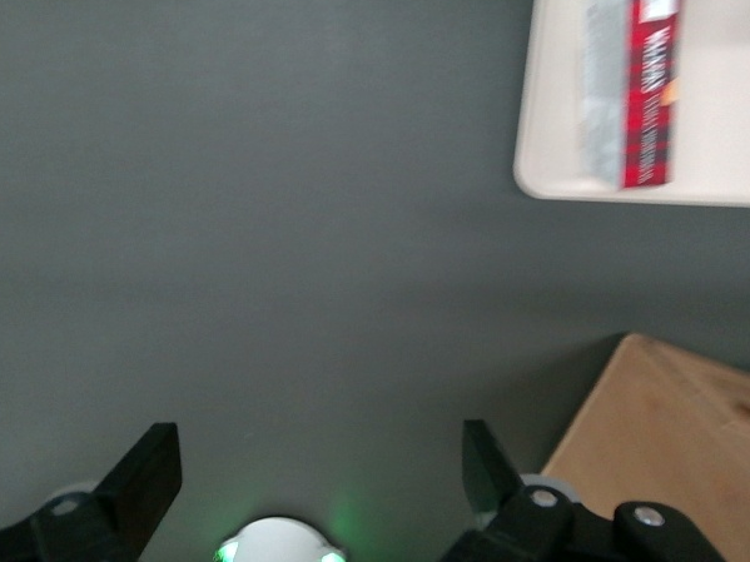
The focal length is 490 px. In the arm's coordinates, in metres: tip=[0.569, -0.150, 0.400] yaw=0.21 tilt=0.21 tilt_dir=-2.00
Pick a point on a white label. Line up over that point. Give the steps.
White label: pixel (665, 8)
Going straight down, the gripper lands at: (384, 198)
Gap right in the image ≈ 0.215 m
Gap up in the image ≈ 0.168 m
Image right, in the arm's axes = (cos(yaw), sin(yaw)) = (cos(0.21), sin(0.21)) = (0.978, 0.208)
Image up, in the arm's axes = (-sin(yaw), cos(yaw)) = (-0.208, 0.978)
Move = gap right × image right + gap up × image up = 0.215 × (0.978, 0.208) + 0.168 × (-0.208, 0.978) = (0.175, 0.209) m
New position = tip + move = (0.569, -0.150) + (0.175, 0.209) = (0.744, 0.059) m
Distance to move = √(0.175² + 0.209²) = 0.273 m
Already lined up (within 0.02 m)? 0.273 ≥ 0.02, so no
